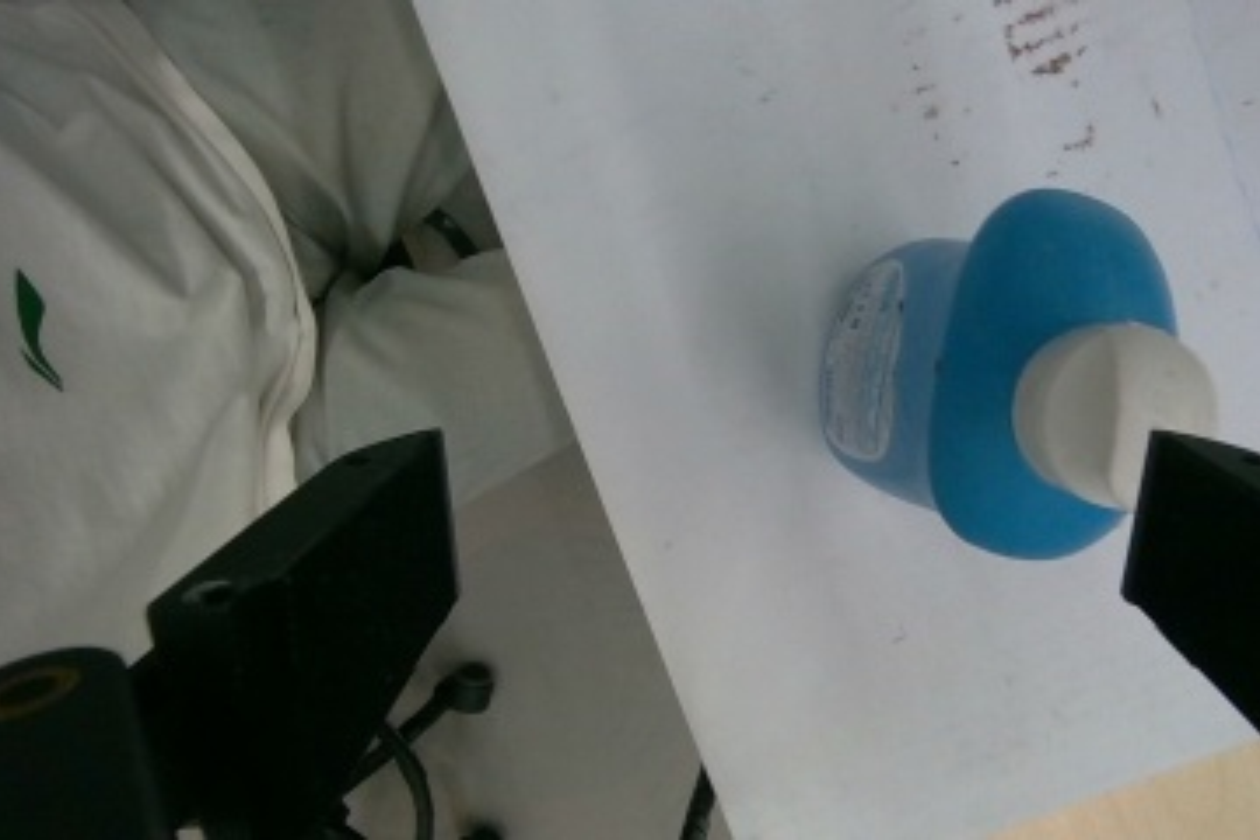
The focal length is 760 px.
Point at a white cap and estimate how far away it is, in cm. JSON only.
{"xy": [1114, 383], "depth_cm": 13.1}
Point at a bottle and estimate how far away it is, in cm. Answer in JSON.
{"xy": [1006, 372], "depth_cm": 15.3}
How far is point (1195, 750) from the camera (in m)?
0.344
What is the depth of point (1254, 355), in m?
0.327
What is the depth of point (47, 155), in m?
0.364
